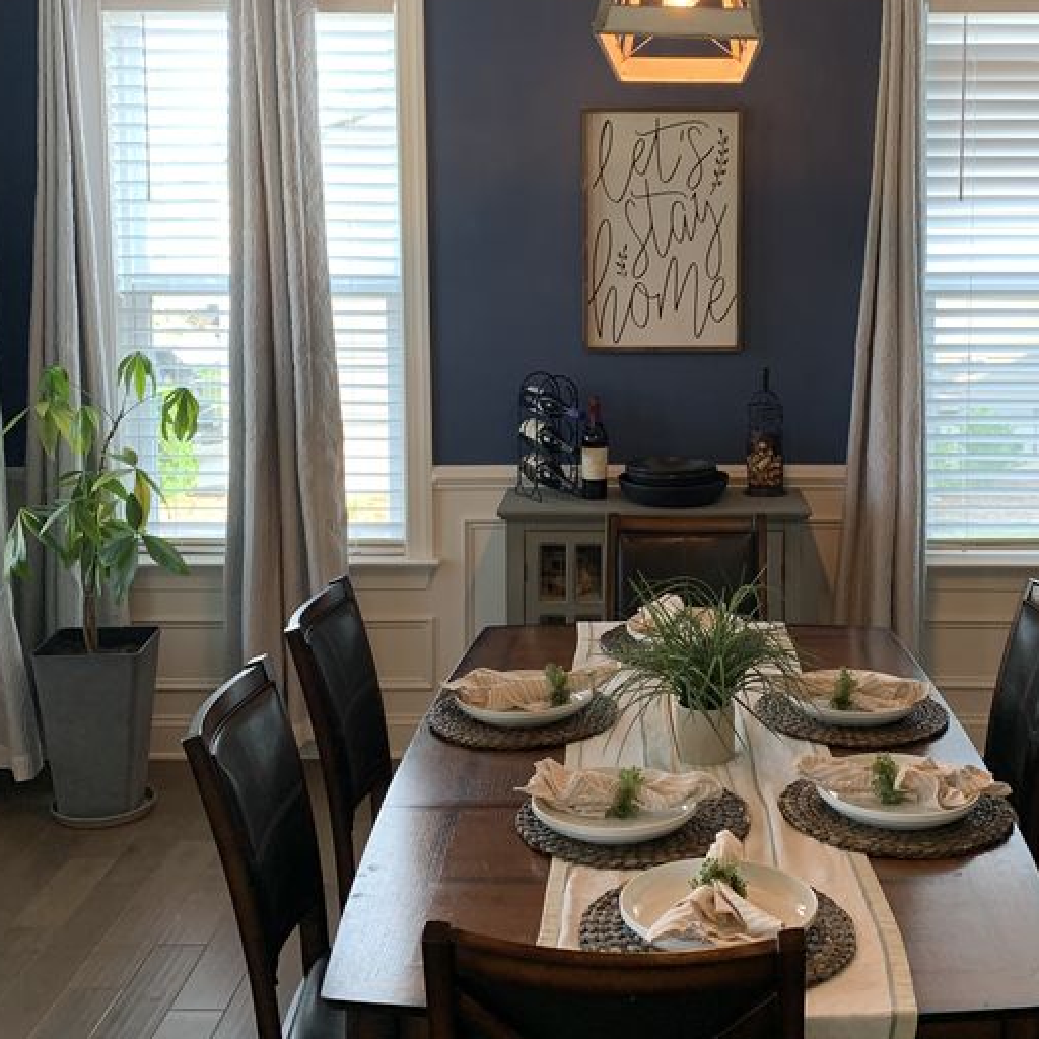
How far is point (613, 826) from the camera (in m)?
2.002
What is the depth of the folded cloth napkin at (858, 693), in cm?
263.1
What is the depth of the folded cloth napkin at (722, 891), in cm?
166.5
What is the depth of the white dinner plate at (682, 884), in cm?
181.2
